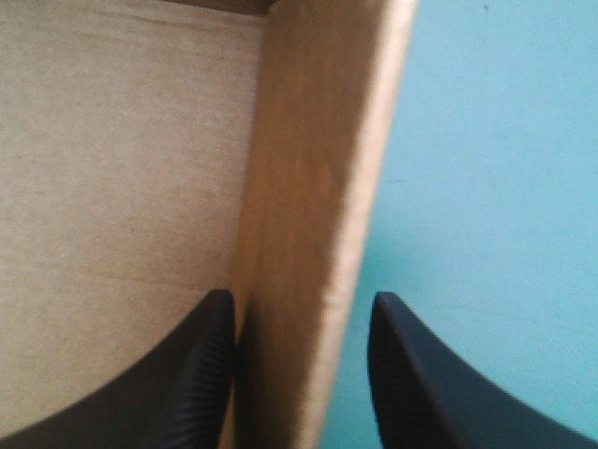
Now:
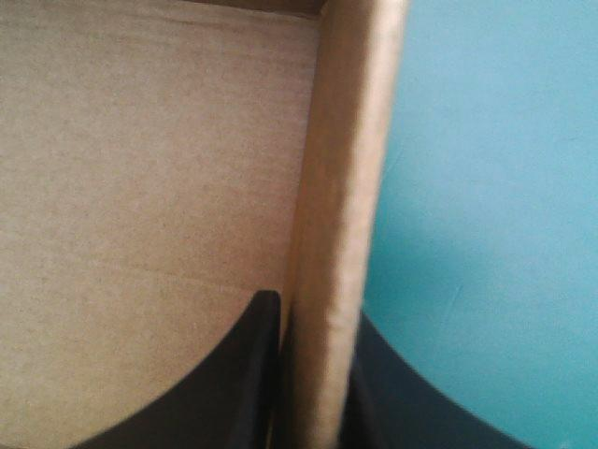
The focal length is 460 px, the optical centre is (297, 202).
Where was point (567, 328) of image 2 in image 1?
hidden
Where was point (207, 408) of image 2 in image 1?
on the gripper
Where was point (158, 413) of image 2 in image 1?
on the gripper
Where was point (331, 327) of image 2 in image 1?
moved
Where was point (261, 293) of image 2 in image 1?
on the gripper
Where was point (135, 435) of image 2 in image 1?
on the gripper
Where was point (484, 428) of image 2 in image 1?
on the gripper
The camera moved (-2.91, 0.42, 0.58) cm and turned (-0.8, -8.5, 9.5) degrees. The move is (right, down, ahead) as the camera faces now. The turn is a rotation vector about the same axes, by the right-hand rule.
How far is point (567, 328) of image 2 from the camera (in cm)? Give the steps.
In image 1: hidden, so can't triangulate
Depth by eye ~ 15.3 cm
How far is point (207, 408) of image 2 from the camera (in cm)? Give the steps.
In image 1: it moves with the camera, so can't triangulate
Depth by eye ~ 6.9 cm
